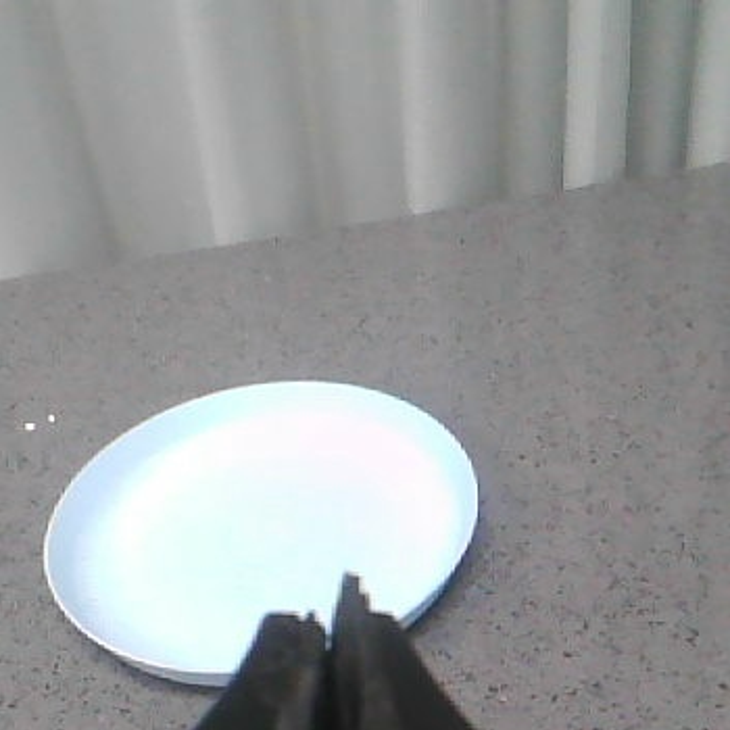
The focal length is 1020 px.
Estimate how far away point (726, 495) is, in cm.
43.2
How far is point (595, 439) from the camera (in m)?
0.47
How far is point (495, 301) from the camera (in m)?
0.58
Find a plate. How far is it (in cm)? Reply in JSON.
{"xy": [228, 512], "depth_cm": 46.6}
